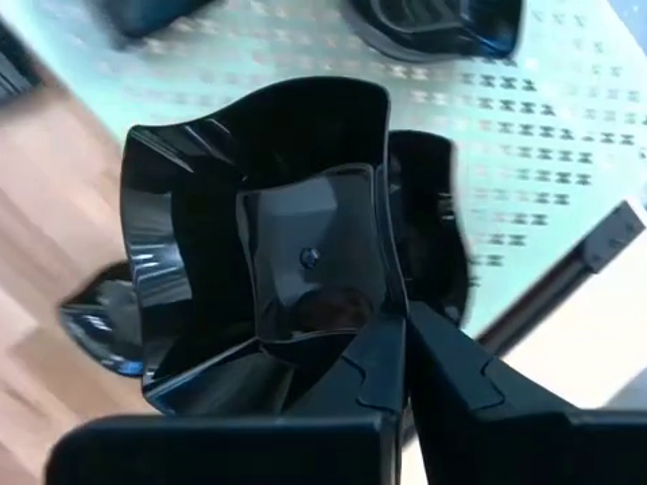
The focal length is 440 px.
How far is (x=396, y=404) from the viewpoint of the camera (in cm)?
6.0

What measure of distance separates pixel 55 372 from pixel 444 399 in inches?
15.41

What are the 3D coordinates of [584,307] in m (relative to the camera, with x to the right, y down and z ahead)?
(0.228, 0.057, 0.361)

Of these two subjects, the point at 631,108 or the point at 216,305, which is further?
the point at 631,108

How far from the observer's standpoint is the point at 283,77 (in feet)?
0.69

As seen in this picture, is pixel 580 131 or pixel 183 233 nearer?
pixel 183 233

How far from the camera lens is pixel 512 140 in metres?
0.22

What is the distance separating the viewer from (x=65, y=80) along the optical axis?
209mm

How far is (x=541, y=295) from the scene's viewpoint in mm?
359

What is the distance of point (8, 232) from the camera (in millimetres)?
363

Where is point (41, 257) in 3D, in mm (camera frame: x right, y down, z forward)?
(-221, 12, 365)

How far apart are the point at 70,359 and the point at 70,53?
0.26 metres

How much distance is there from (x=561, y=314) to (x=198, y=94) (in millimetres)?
332

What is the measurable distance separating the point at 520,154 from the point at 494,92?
34mm

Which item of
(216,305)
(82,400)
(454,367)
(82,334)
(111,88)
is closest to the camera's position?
(454,367)

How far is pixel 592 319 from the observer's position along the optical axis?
36.3 centimetres

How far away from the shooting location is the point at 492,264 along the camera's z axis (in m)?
0.22
